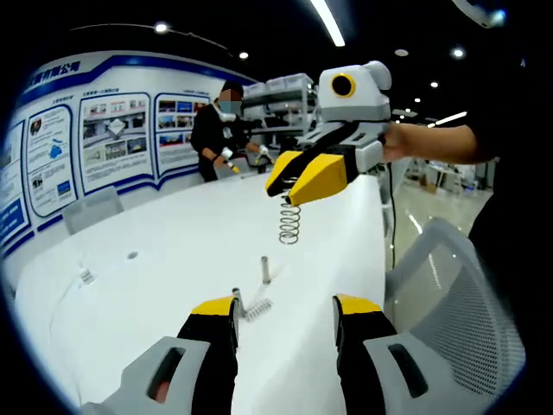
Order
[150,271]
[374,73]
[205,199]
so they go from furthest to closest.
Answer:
1. [205,199]
2. [150,271]
3. [374,73]

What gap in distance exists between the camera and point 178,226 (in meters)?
0.572

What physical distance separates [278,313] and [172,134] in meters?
2.470

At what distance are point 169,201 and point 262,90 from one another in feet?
7.315

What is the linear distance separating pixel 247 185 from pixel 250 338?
100.4 centimetres

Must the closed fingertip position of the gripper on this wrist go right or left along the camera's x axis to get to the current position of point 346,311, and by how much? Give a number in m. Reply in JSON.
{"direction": "right", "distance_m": 0.030}

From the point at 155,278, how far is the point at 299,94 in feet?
8.711

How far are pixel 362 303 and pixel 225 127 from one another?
1595 millimetres

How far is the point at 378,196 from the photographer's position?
0.871m

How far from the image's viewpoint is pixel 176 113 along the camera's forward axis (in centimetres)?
187.4

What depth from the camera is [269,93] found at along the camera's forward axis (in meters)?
2.196

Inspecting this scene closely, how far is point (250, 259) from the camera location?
40.6 cm

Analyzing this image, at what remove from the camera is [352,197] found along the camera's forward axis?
85.9 centimetres

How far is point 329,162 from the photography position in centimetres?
12.0

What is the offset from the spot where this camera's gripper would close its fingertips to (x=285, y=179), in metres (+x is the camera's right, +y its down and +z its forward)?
(-0.001, -0.084, 0.025)

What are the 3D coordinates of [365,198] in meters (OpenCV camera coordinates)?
(0.415, -0.068, 0.842)

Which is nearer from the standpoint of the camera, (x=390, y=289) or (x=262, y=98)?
(x=390, y=289)

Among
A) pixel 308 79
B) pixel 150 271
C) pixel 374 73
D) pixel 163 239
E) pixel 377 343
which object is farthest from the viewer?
pixel 308 79

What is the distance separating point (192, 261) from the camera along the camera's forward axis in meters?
0.390

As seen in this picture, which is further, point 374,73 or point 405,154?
point 405,154

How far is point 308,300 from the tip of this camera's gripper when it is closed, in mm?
202

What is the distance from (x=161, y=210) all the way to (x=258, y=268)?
65.8 cm

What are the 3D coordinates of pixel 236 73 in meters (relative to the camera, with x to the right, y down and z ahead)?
(-0.836, -2.538, 2.565)

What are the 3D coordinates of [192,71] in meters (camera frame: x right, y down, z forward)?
(-1.299, -2.034, 1.824)

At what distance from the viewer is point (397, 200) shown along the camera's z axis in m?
3.257

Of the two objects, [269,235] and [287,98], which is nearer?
[269,235]

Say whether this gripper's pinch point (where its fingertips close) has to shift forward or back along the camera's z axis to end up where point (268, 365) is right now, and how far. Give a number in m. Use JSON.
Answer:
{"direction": "forward", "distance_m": 0.060}
